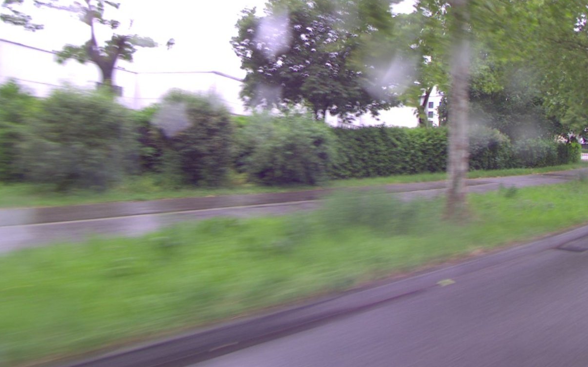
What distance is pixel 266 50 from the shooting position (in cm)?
2221

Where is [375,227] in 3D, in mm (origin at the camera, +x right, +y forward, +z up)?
(1358, 8098, -699)

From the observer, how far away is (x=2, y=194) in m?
11.4

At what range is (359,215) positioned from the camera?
27.7ft

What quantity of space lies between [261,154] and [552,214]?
27.8 feet

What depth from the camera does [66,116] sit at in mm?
11620

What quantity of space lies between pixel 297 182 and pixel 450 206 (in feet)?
22.5

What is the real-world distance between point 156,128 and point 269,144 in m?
3.25

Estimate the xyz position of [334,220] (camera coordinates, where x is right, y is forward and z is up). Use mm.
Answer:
(616, 7468, -540)

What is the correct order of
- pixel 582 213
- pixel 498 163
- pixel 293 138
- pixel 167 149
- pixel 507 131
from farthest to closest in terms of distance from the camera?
pixel 507 131
pixel 498 163
pixel 293 138
pixel 167 149
pixel 582 213

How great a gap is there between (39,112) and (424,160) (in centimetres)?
1860

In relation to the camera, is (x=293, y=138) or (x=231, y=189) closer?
(x=231, y=189)

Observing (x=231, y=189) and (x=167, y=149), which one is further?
(x=231, y=189)

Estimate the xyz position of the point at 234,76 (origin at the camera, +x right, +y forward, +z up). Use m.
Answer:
(-4.31, 35.10, 7.52)

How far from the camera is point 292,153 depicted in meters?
15.6

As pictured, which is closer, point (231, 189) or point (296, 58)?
point (231, 189)

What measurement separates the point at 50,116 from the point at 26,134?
2.78 ft

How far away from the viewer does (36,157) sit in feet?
37.2

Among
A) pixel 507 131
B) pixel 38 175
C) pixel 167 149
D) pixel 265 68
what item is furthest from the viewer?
pixel 507 131

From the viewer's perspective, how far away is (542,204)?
38.4 ft

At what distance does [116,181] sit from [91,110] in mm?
1850

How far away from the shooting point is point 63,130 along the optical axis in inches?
452

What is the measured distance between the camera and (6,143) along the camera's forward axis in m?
13.3
